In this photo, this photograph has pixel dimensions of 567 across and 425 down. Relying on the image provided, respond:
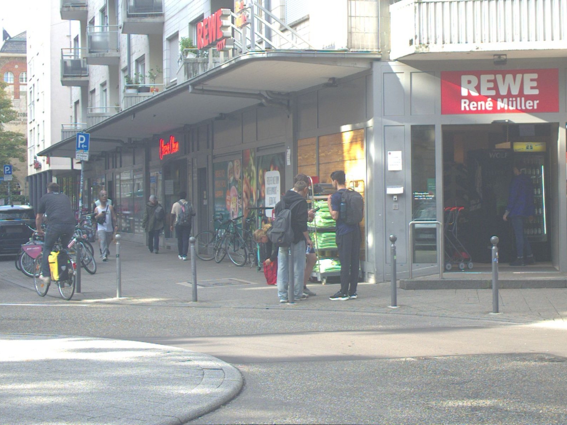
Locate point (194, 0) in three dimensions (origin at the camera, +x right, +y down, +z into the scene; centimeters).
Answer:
(-225, -534, 3082)

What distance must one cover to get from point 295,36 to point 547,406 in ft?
40.9

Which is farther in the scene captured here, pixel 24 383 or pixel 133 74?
pixel 133 74

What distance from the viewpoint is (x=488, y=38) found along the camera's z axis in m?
18.0

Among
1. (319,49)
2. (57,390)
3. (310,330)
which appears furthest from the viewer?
(319,49)

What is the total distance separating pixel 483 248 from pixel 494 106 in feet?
11.9

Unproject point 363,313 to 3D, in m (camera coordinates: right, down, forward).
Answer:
(1.03, 1.31, 15.82)

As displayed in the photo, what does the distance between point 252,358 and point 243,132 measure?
56.3 feet

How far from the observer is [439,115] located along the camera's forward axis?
18.9m

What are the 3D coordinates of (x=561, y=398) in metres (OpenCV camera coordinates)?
(2.01, 1.34, 8.79)

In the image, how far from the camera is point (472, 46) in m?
18.0

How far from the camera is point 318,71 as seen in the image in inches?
773

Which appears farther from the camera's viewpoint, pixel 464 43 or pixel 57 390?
pixel 464 43

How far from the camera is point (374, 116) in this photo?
64.1ft

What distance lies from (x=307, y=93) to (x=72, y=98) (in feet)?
150

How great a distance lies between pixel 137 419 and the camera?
7684 millimetres

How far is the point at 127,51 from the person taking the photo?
4315 centimetres

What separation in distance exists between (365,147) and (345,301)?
3793 mm

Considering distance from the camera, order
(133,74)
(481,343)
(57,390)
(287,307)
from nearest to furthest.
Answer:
(57,390) < (481,343) < (287,307) < (133,74)

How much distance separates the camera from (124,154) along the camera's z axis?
4561 centimetres

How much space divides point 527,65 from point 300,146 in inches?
227

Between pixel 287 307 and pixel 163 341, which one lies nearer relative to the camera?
pixel 163 341

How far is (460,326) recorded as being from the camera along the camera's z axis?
14.0 metres
